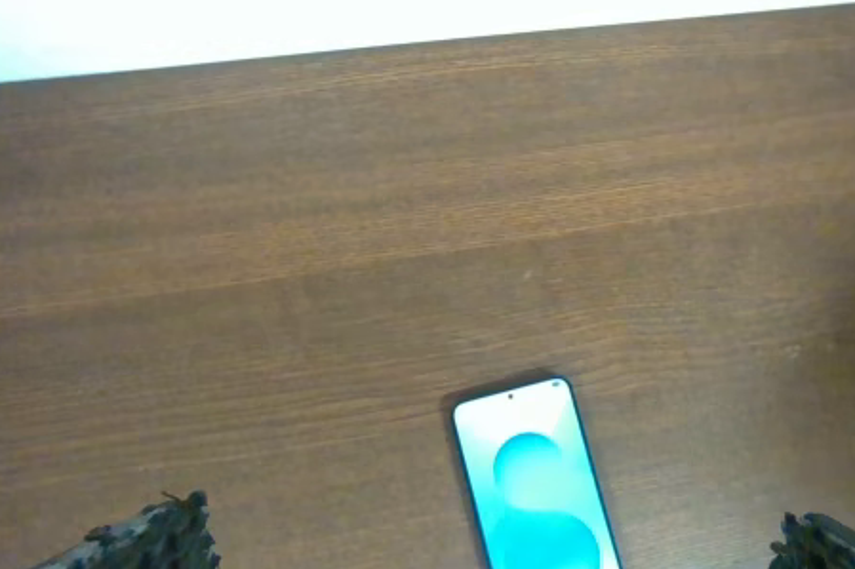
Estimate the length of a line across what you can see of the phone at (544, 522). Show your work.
True span ≈ 7.4 cm
Edge pixels: (483, 539), (604, 506)
Span in the image = √((604 - 483)² + (539 - 506)²) = 125 px
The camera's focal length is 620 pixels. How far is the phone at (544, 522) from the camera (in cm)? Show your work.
Distance from the camera = focal length · true span / span in the image = 620 · 7.4 / 125 = 36.7 cm
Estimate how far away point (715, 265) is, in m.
0.414
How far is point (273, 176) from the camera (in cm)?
39.0
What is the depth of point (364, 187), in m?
0.395
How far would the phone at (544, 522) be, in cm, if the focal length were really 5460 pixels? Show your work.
Distance from the camera = focal length · true span / span in the image = 5460 · 7.4 / 125 = 323.2 cm
